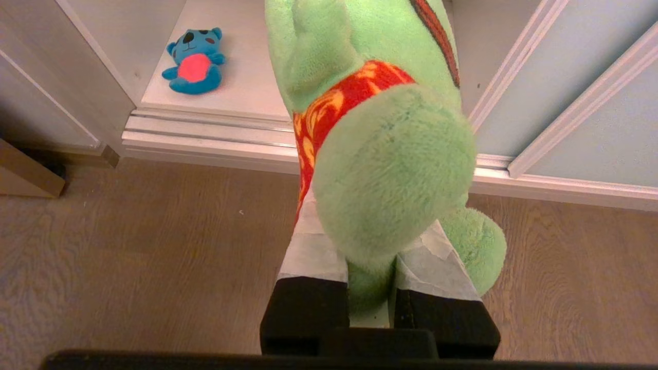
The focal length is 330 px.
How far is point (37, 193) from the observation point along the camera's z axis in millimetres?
716

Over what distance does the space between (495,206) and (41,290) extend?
100.1 centimetres

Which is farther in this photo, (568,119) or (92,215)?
(92,215)

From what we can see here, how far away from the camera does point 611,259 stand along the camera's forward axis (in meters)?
0.75

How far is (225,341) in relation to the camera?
640mm

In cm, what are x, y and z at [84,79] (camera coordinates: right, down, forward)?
(-47.6, -20.5, 63.0)

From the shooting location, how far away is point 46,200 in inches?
29.40

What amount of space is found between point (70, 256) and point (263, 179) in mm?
438

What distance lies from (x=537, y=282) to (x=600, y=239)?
0.20 m

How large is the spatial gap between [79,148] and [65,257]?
0.24m

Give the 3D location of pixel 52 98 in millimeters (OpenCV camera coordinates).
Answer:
(-519, -162, 609)

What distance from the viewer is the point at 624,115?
21.21 inches

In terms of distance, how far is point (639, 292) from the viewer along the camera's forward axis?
0.72 meters

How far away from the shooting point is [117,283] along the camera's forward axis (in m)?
0.68

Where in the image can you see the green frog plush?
(381, 154)

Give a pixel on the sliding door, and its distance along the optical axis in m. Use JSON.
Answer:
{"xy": [591, 103], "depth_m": 0.522}

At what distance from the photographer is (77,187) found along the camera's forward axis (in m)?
0.76

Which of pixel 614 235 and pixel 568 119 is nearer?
pixel 568 119
